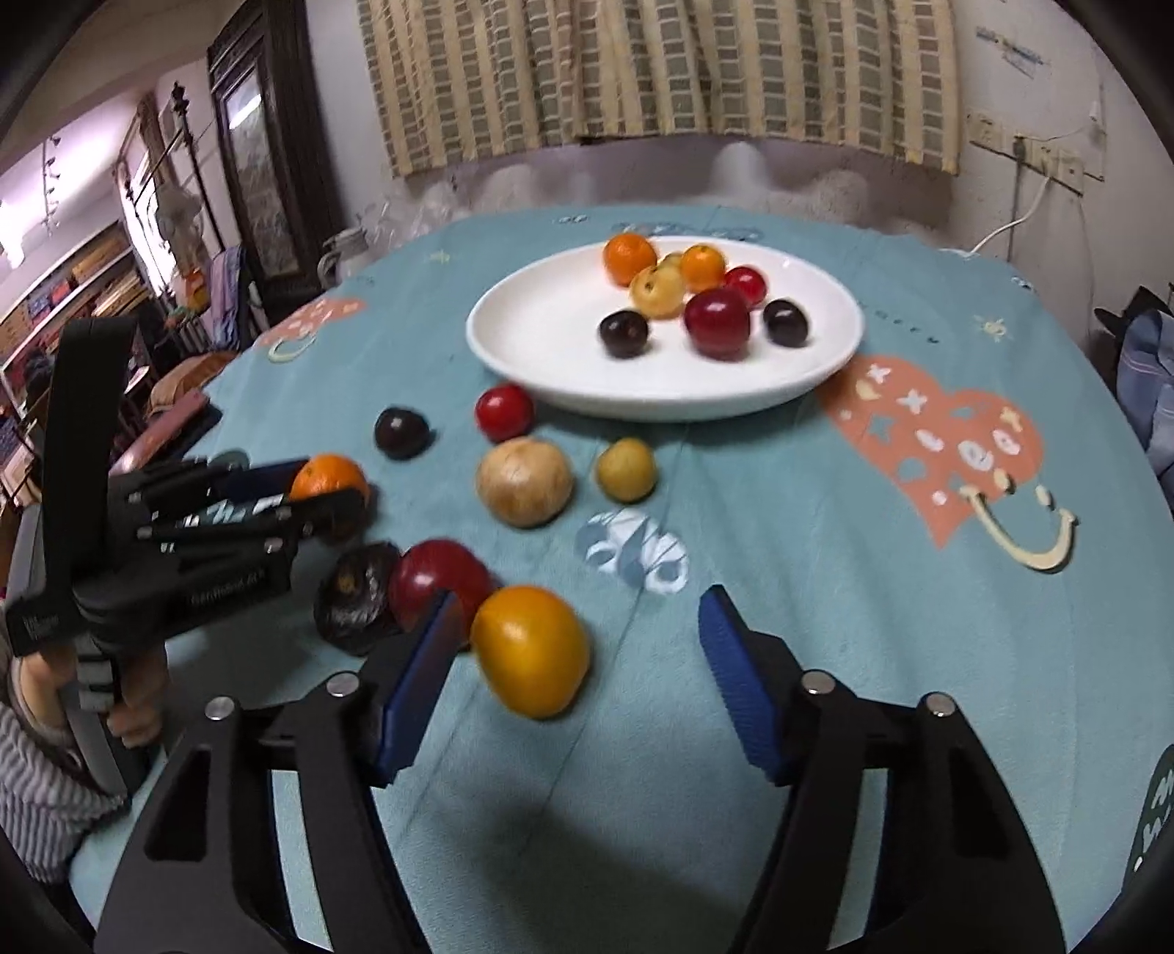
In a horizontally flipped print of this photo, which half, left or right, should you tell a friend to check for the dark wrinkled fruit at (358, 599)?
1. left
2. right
2
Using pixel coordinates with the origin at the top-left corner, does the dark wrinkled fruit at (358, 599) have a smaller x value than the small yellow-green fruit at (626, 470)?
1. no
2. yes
2
